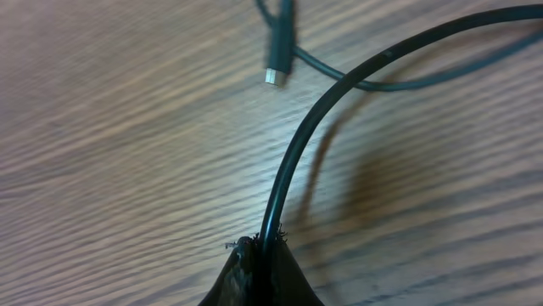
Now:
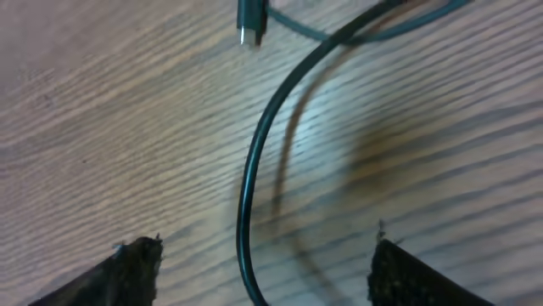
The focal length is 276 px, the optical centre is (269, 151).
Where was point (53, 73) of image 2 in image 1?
[66, 100]
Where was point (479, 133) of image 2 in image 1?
[524, 193]
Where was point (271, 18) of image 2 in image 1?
[297, 59]
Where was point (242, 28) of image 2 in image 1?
[269, 68]
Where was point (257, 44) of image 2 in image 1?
[282, 84]
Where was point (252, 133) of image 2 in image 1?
[272, 176]
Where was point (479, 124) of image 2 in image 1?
[524, 183]
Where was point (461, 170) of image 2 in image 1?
[504, 232]
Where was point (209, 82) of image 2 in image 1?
[230, 121]
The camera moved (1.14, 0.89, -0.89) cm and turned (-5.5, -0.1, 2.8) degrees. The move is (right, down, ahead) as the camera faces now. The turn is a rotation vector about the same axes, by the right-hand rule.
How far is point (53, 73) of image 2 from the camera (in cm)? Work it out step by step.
In image 1: (66, 100)
Lens distortion: small
Without the rotation = (66, 100) rotated by (5.5, 0.1, -2.8) degrees = (60, 82)
Shift in y = 82 - 73 = 9 px, too small to triangulate
Depth by eye ~ 17.9 cm
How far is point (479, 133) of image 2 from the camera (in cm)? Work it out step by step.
In image 1: (524, 193)
Lens distortion: small
Without the rotation = (524, 193) rotated by (5.5, 0.1, -2.8) degrees = (524, 154)
Shift in x = 524 - 479 = 45 px
Pixels from centre = 524 - 269 = 255 px
Depth = (focal length * move right - pixels from centre * move ahead) / shift = (276 * 1.14 - 255 * (-0.89)) / 45 = (314.64 - (-226.95)) / 45 = 541.59 / 45 = 12.0 cm
